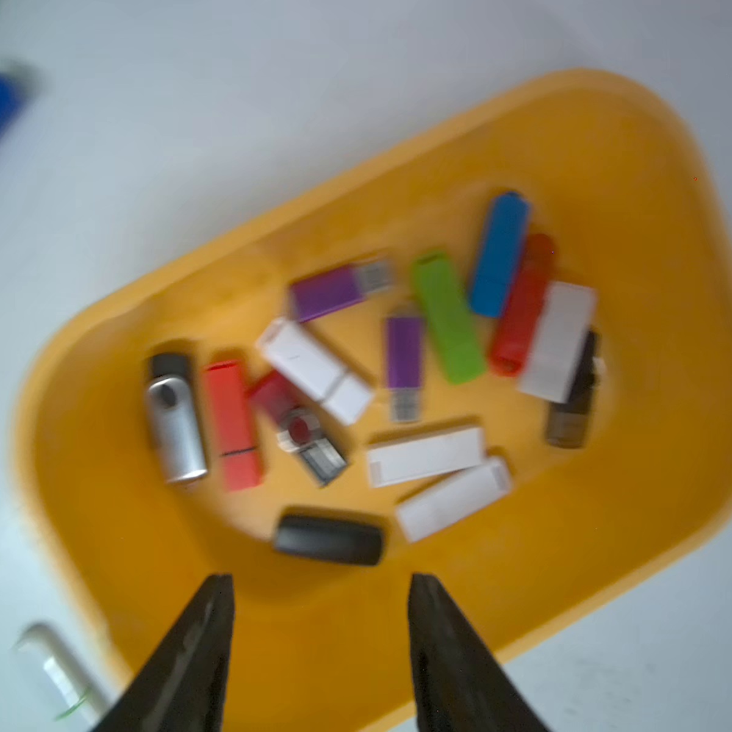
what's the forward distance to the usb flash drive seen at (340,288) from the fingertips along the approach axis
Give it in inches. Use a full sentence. For the fingertips to be even with the usb flash drive seen at (340,288), the arm must advance 4.4 in.
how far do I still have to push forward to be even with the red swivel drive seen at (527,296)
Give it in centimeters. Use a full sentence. Depth-wise, along the approach, the red swivel drive seen at (527,296) lies in front of the fingers by 11.8 cm.
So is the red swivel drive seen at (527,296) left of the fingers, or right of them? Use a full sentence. Compared with the jaws, the red swivel drive seen at (527,296) is off to the right.
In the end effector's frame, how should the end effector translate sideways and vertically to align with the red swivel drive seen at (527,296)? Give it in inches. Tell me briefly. Move the gripper 3.8 in right and 1.2 in up.
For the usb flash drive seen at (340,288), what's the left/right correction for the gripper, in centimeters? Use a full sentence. In the left-right direction, the usb flash drive seen at (340,288) is displaced from the claw by 1.2 cm right.
